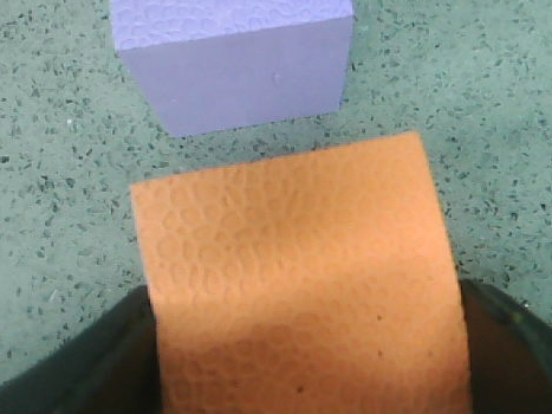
Operator: At what distance from the camera does pixel x=45, y=213 appear in centimeters? Use a full sentence.
Robot: The estimated depth of pixel x=45, y=213 from the camera is 20 cm.
Operator: In this photo, does pixel x=419, y=298 lie less than 5 cm from the point the shot was taken from? Return a boolean.
Robot: false
Operator: Find the distance between pixel x=260, y=12 and the camera. [centimeters] Tell me briefly.
Robot: The distance from the camera to pixel x=260, y=12 is 15 cm.
Operator: What depth would a depth sensor at the camera report for pixel x=514, y=97 in centimeters? Tell me briefly.
Robot: The camera sees pixel x=514, y=97 at a depth of 20 cm.
Operator: What's the camera's distance to pixel x=210, y=221 in centimeters? Use a full sentence.
Robot: Seen from the camera, pixel x=210, y=221 lies at a depth of 11 cm.
Operator: Estimate how far from the lens pixel x=485, y=388 is. [centimeters] Tell me briefly.
Robot: Pixel x=485, y=388 has a depth from the camera of 10 cm.
Operator: Tell me the distance between the camera and pixel x=526, y=133. [centimeters] Tell me briefly.
Robot: The z-distance from the camera to pixel x=526, y=133 is 20 cm.
